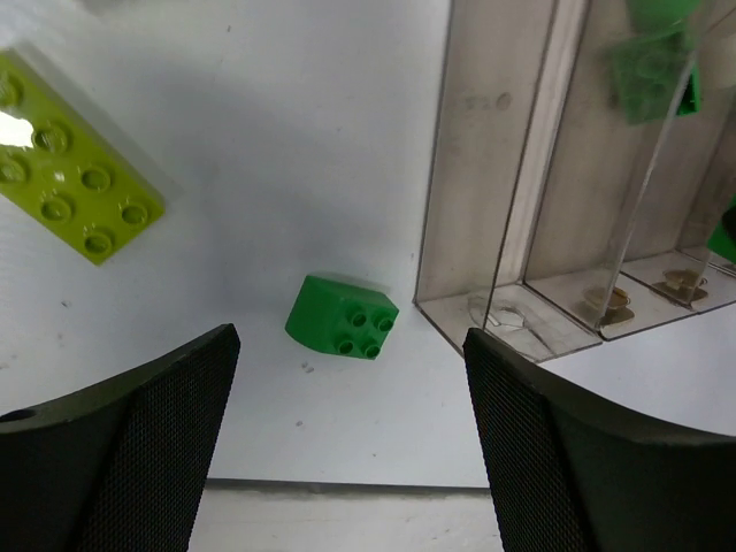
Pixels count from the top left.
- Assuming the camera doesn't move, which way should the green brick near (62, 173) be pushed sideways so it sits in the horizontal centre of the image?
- right
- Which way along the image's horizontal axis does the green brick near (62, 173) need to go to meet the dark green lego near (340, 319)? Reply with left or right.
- right
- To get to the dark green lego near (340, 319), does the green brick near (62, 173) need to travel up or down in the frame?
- down
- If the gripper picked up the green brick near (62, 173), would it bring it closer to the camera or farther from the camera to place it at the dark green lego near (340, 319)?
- farther
